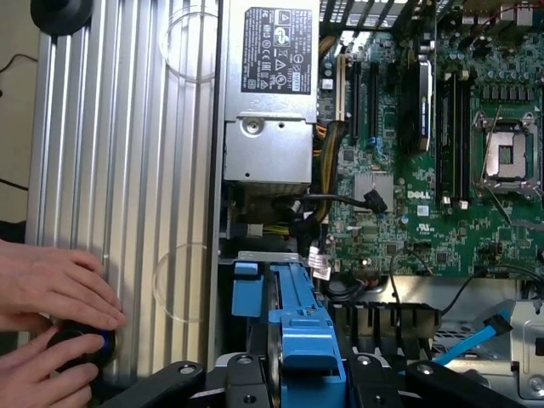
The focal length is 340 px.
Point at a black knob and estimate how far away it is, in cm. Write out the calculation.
Position in the image: (59, 17)
Endpoints: (31, 17), (89, 17)
Size in the image = 89 − 31 = 58 px
Physical size ≈ 6.9 cm
Distance = focal length × physical size / size in the image = 340 × 6.9 / 58 = 40.4 cm
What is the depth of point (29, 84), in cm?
128.0
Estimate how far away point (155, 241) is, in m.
0.409
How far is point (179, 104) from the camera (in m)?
0.416
